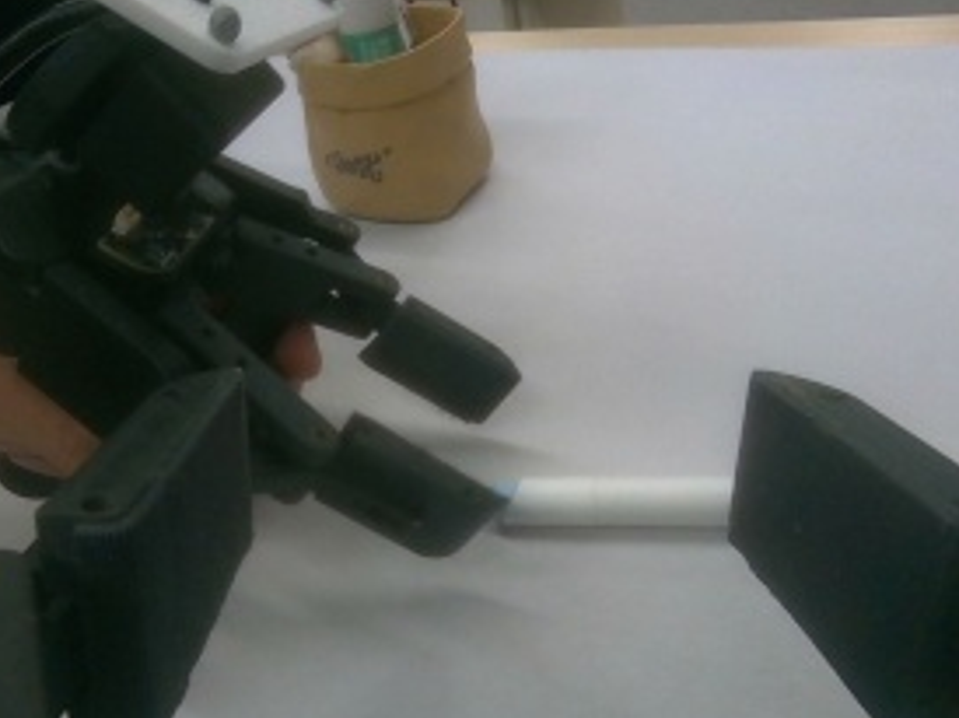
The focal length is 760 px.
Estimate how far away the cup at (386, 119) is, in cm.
34.1
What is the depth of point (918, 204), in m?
0.28
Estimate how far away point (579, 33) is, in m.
0.56
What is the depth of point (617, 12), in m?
1.74
